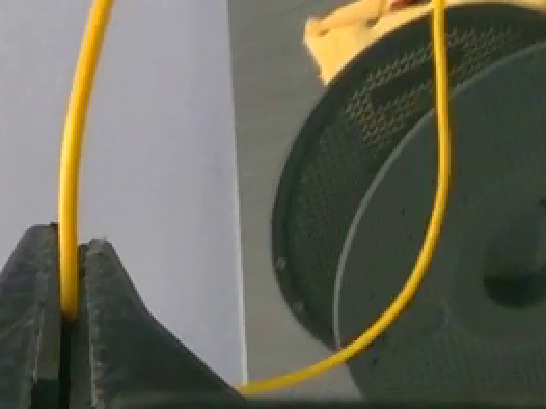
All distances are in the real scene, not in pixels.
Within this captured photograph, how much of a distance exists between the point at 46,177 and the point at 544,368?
58.7 centimetres

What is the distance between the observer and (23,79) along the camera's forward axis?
902mm

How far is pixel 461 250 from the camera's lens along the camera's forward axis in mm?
406

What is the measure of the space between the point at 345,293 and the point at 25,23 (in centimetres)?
62.8

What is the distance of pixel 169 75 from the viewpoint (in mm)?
981

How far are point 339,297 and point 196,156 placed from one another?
0.624m

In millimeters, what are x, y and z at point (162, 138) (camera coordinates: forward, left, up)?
(978, 122, 73)

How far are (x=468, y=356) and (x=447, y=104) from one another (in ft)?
0.416

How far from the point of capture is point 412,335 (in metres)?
0.416

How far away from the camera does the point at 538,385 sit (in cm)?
46.9

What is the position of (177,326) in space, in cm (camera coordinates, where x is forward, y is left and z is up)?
(98.7, 10.7, -13.2)

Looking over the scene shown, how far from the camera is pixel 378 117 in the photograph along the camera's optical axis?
43.6 centimetres

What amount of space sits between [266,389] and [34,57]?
0.405 meters

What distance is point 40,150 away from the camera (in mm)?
913

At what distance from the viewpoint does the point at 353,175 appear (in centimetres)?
44.5

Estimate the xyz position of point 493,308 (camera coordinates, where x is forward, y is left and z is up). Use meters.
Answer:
(0.431, -0.094, -0.045)

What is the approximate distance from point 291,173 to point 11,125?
1.787 ft

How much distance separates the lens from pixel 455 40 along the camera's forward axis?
1.434 feet
